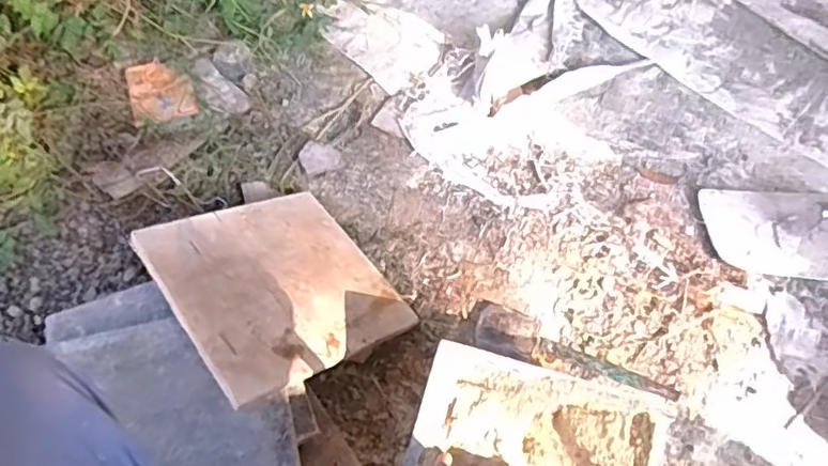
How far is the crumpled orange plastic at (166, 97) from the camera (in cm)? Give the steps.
Endpoints: (128, 97), (192, 84)
Physical span ≈ 9.4 cm
Apparent span = sqrt((192 - 128)^2 + (97 - 84)^2) = 65 px
Focal length ≈ 640 px
Distance = focal length * physical span / apparent span = 640 * 9.4 / 65 = 92.6 cm
